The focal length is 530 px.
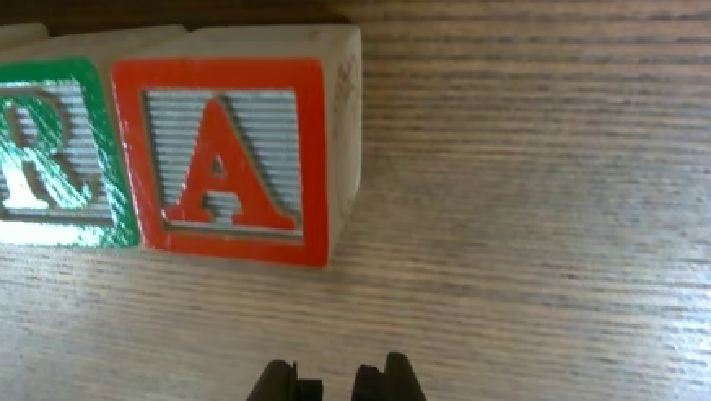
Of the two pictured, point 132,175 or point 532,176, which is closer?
point 132,175

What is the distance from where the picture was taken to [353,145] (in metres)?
0.091

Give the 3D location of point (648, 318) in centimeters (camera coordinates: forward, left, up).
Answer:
(10.6, -5.5, -2.2)

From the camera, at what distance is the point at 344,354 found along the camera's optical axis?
123 mm

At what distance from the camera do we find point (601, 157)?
9.5 cm

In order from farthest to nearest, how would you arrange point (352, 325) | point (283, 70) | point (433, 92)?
1. point (352, 325)
2. point (433, 92)
3. point (283, 70)

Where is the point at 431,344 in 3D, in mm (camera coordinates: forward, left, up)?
(117, -16, -31)

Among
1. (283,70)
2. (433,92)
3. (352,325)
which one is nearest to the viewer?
(283,70)

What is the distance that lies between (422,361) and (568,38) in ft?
0.236

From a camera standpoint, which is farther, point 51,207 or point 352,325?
point 352,325

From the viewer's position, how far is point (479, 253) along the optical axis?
10.6 centimetres

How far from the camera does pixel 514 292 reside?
109 mm

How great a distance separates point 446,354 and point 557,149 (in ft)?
0.165

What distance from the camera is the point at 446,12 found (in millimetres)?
89

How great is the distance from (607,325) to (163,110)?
0.092 metres

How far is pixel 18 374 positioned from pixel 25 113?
11.0 centimetres

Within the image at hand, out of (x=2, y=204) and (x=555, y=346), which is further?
(x=555, y=346)

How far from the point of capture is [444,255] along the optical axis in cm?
10.8

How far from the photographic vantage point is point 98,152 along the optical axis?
0.076 metres

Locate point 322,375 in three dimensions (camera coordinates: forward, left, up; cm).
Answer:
(12.7, 0.8, -4.2)

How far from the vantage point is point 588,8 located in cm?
8.6

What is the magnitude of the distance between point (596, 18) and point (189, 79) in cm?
6.3

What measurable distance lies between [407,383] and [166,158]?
48mm
